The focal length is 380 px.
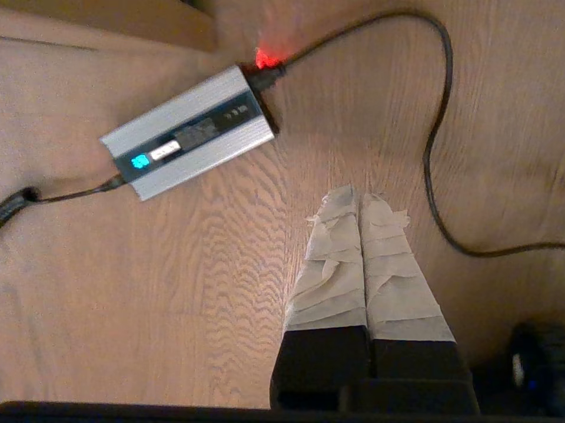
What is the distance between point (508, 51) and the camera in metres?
0.507

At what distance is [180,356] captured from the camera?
2.391ft

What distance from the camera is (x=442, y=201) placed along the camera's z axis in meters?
0.582

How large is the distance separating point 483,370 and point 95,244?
0.727 meters

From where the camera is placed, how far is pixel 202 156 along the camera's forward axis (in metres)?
0.543

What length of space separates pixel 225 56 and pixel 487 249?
508 mm

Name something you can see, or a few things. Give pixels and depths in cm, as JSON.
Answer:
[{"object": "silver power adapter", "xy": [189, 132], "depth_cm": 53.4}]

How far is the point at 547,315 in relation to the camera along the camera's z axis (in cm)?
63.0

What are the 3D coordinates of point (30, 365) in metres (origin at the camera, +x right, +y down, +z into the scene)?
(-0.480, 0.295, 0.770)

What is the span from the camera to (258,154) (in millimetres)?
589

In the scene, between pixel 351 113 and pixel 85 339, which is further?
pixel 85 339

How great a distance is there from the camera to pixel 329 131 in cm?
56.6

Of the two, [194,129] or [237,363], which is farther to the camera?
[237,363]

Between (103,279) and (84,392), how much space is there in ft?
0.876

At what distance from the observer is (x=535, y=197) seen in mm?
566

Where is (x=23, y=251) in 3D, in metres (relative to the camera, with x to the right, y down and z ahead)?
(-0.438, 0.068, 0.686)

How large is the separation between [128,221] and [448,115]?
53.0 cm
